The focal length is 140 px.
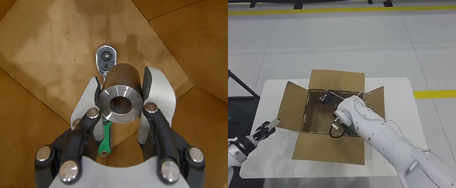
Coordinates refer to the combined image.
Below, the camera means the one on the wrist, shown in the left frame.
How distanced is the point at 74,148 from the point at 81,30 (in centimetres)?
17.8

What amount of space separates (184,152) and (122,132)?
0.689 feet

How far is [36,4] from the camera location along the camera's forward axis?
7.21 inches

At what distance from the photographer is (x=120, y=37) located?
0.673ft

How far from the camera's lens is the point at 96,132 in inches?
3.57

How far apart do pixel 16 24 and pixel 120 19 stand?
0.153 m

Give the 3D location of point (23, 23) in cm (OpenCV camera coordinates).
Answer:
(-13.5, -10.2, 19.3)

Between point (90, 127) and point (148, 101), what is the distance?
38 millimetres

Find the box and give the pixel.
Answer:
(203, 36)

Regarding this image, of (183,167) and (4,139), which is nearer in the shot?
(183,167)

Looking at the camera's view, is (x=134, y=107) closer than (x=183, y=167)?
No

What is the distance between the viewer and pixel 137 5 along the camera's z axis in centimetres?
17.7

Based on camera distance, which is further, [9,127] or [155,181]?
[9,127]

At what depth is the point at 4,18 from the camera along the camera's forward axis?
18.7cm

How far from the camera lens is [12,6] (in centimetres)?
17.9

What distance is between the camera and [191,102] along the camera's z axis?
0.753 feet

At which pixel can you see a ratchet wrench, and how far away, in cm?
(105, 59), 20.1 cm

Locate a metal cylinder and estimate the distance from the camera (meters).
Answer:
(122, 93), 0.100 meters

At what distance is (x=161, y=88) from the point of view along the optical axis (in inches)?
3.52

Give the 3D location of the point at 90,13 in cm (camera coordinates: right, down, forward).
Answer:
(-3.7, -11.7, 19.1)
